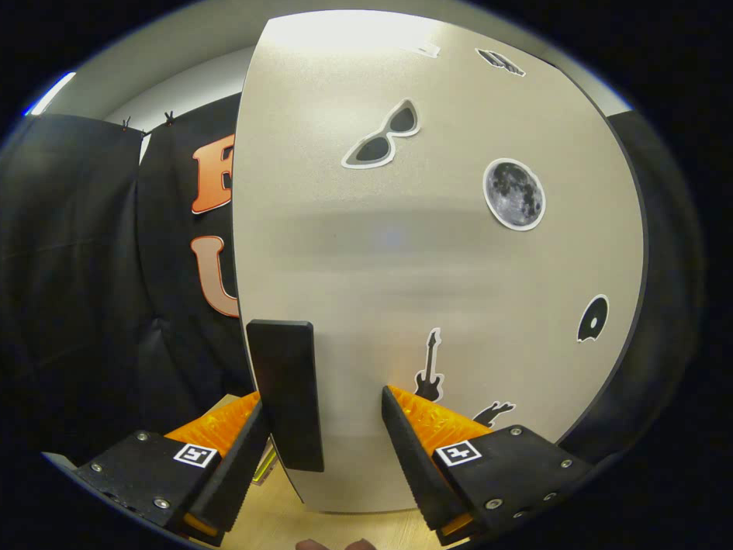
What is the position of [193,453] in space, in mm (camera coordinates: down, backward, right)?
(74, -52, -59)

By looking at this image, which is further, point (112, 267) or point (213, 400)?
point (213, 400)

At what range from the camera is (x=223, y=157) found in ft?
2.017

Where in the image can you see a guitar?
(430,368)

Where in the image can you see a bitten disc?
(592, 319)

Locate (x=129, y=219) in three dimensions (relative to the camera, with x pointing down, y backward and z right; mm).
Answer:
(-257, -603, -847)

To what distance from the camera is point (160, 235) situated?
2.141 ft

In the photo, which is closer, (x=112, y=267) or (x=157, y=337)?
(x=112, y=267)

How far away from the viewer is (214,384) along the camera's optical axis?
0.720 metres

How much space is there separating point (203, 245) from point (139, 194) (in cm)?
44.4

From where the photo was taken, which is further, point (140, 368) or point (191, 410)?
point (191, 410)

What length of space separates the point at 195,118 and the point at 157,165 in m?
0.258

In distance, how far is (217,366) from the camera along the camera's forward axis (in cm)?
71.4

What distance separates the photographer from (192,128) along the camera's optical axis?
0.615m

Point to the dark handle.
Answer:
(288, 392)

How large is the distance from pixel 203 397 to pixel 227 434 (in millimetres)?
968

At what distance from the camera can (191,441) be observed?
0.063 metres

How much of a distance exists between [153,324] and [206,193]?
572 mm

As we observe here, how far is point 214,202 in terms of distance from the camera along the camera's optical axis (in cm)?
63.5

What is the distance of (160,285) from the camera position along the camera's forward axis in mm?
671

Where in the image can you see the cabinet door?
(418, 261)

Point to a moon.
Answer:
[513,194]
